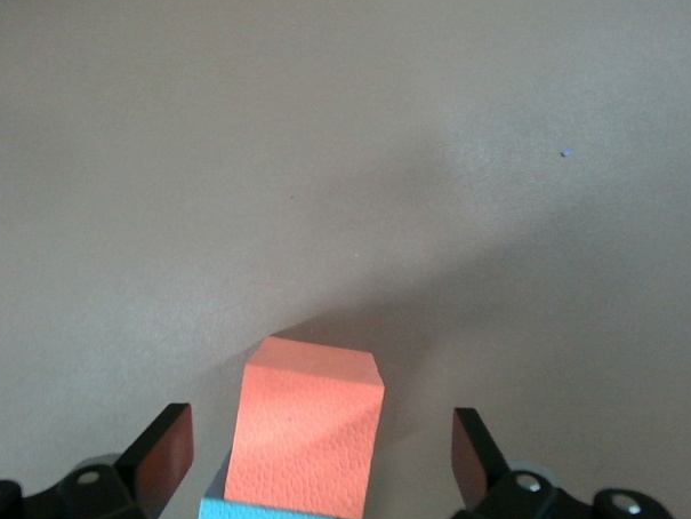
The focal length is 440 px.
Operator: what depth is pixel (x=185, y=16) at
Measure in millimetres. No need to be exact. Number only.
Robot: 247
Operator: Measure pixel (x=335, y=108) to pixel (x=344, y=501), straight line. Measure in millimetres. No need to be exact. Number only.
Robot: 197
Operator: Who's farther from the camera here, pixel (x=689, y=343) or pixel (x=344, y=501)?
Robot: pixel (x=689, y=343)
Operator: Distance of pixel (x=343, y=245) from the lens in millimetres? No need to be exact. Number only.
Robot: 248
